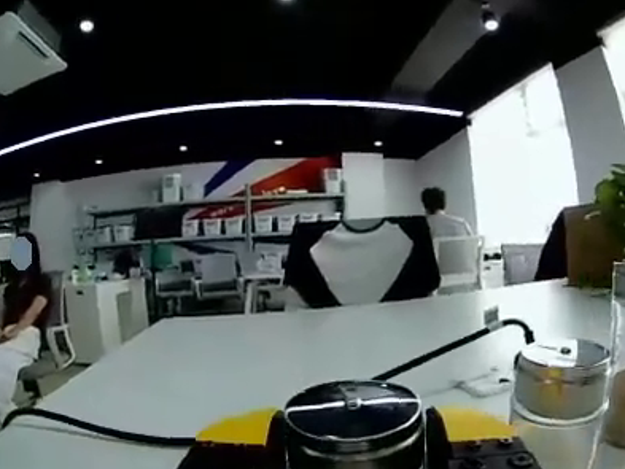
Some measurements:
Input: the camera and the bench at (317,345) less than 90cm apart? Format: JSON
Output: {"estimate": true}
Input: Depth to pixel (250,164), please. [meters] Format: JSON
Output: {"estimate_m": 5.105}
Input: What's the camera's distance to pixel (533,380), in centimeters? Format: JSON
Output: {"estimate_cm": 9.8}
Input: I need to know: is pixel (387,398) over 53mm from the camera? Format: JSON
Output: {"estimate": true}
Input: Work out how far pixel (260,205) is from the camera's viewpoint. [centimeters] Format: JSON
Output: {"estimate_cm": 492.5}
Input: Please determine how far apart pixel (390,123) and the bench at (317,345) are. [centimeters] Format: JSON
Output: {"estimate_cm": 475.2}
